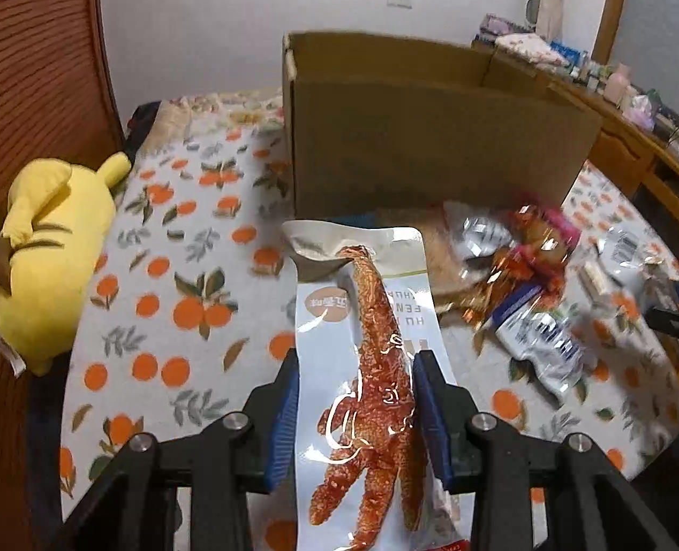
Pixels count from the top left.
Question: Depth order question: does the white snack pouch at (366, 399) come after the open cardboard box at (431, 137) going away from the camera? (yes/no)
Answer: No.

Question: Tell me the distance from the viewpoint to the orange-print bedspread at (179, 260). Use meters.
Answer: 0.238 m.

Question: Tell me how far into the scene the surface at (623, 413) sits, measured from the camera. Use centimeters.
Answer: 16.0 cm.

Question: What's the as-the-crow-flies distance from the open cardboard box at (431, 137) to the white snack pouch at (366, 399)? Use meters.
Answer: 0.196 m.

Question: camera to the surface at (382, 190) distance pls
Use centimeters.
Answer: 26.0 cm.

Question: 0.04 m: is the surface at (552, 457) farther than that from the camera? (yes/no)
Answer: Yes.

